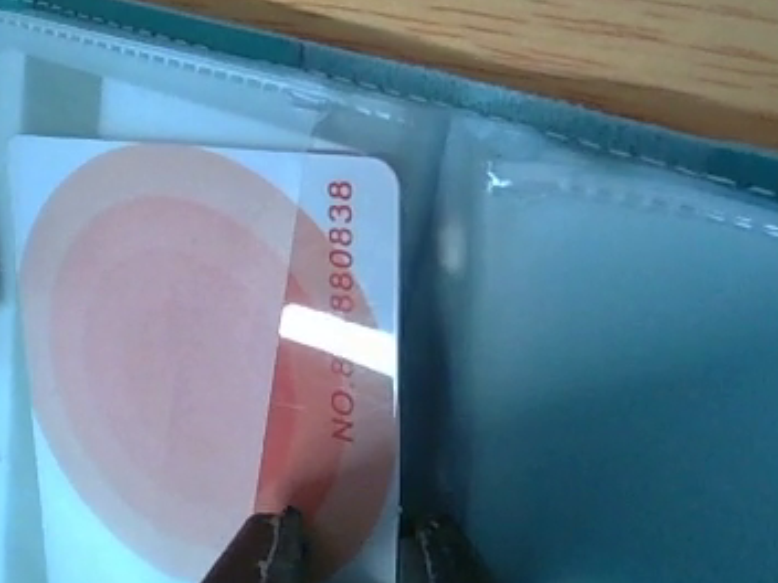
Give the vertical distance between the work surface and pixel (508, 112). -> 0.0 centimetres
